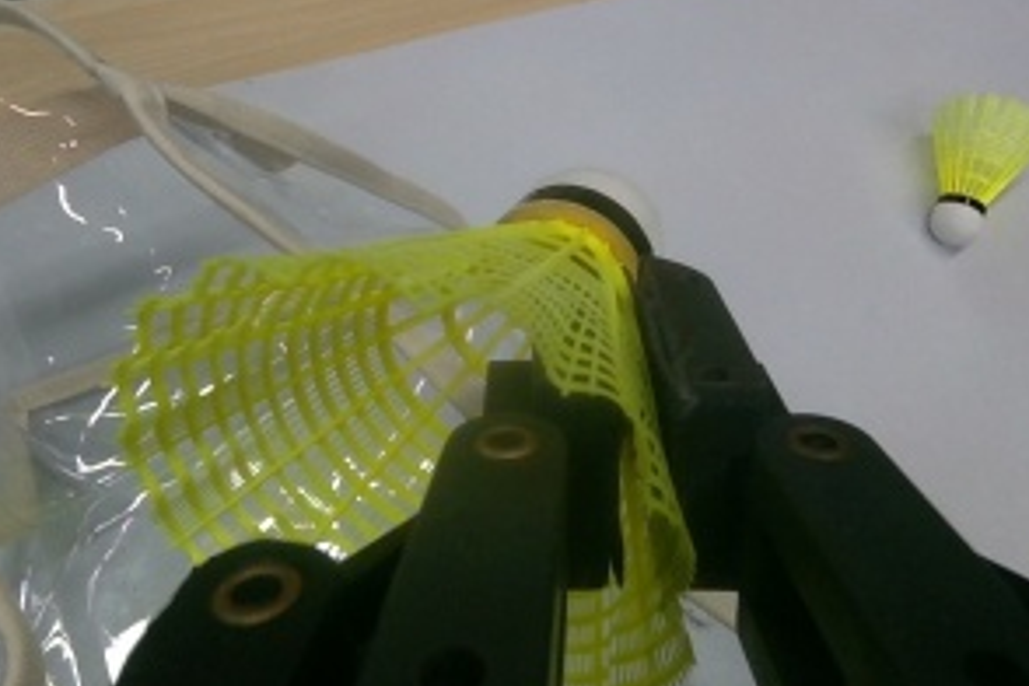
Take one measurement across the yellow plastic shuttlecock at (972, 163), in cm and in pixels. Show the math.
True size: about 5.0 cm
Edge pixels: (931, 131), (1002, 187)
Size in pixels = sqrt((1002 - 931)^2 + (187 - 131)^2) = 90 px
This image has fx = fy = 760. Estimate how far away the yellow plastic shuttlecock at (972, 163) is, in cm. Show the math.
Depth = focal length * true size / size in pixels = 760 * 5.0 / 90 = 42.2 cm
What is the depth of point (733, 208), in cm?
41.6
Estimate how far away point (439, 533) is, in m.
0.06
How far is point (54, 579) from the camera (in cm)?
27.3
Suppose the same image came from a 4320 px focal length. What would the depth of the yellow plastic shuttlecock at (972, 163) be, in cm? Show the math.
Depth = focal length * true size / size in pixels = 4320 * 5.0 / 90 = 240.0 cm
